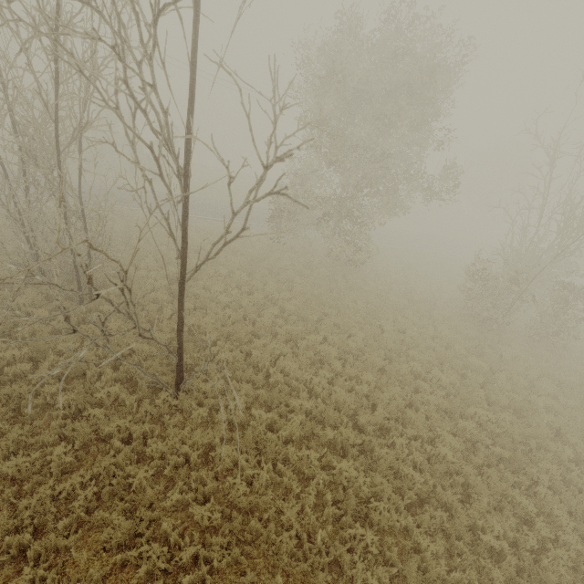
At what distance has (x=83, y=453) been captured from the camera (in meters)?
6.35

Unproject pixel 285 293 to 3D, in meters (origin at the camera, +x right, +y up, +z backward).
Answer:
(-0.34, -0.07, -14.55)

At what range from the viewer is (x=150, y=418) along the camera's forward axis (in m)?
7.52

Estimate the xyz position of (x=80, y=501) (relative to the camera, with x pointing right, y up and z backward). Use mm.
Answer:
(-3905, -3872, -5398)

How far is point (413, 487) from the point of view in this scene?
755cm

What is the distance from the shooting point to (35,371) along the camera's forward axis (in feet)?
26.5

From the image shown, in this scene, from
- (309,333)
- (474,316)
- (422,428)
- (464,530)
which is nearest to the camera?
(464,530)

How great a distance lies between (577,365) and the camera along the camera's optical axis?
47.2 feet

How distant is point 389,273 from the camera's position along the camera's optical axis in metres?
20.9

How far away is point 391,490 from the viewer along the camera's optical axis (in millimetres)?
6703

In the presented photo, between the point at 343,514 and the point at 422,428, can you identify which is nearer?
the point at 343,514

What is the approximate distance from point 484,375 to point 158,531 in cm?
1222

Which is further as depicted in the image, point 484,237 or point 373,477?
point 484,237

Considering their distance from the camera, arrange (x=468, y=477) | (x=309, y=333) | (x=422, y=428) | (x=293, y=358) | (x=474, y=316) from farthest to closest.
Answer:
(x=474, y=316), (x=309, y=333), (x=293, y=358), (x=422, y=428), (x=468, y=477)

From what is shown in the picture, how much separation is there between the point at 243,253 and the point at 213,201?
12.6 meters

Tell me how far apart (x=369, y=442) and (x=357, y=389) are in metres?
2.16

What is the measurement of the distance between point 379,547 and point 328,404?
3.57 metres

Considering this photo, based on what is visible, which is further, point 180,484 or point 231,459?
point 231,459

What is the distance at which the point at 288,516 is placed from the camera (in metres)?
6.07

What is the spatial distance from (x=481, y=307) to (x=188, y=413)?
1532 centimetres

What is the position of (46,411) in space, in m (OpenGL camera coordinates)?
(-6.06, -2.96, -7.20)

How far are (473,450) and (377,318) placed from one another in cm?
668

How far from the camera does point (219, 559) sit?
17.0 ft
